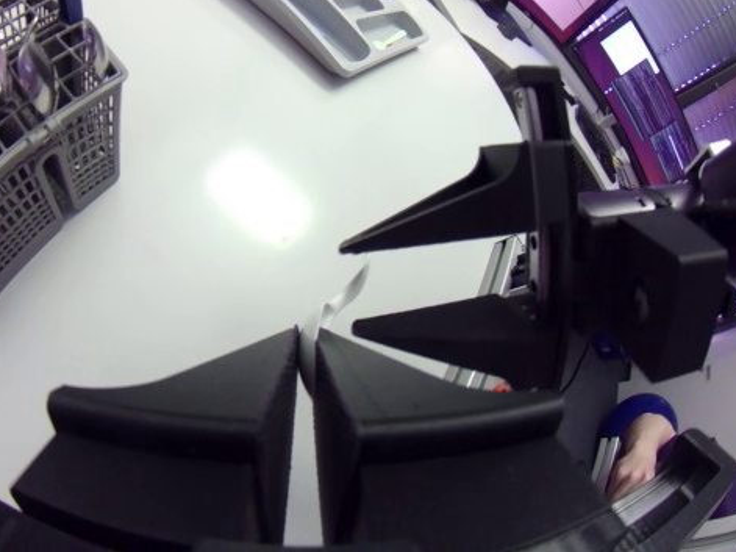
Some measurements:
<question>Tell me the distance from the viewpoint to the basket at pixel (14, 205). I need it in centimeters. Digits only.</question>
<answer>11.8</answer>
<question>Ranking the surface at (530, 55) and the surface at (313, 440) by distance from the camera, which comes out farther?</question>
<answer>surface at (530, 55)</answer>
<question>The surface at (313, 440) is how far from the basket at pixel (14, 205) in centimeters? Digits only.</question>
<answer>27.3</answer>
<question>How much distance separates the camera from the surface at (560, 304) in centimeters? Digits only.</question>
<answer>13.3</answer>
